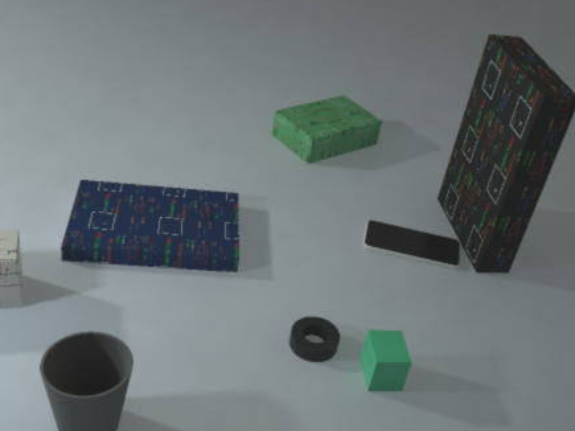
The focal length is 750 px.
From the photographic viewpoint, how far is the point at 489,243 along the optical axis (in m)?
1.110

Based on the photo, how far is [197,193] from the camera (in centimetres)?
116.6

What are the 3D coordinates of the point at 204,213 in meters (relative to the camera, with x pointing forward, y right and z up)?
(1.128, -0.123, 0.003)

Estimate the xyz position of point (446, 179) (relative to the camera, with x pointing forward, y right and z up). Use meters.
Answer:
(1.262, 0.268, 0.061)

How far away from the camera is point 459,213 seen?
1.207m

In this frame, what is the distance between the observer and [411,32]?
1.919m

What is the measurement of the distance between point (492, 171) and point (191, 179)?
480 millimetres

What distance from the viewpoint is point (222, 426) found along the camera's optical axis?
0.850 meters

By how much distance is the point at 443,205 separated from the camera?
1270 millimetres

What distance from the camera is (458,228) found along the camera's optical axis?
3.973ft

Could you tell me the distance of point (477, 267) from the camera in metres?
1.138

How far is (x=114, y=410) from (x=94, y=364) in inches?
2.69

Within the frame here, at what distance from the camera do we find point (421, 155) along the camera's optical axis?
1.413m

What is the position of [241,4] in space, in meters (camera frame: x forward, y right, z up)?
(1.896, -0.115, 0.526)

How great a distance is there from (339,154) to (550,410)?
609 mm
